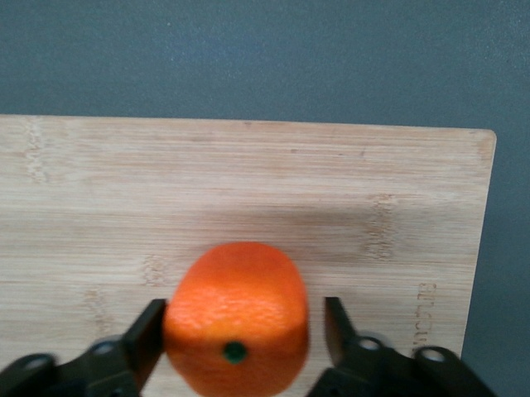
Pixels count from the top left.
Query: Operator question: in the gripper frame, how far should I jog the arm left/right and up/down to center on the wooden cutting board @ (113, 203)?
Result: Left by 2.8 inches, up by 2.4 inches
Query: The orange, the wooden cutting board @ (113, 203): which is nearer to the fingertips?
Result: The orange
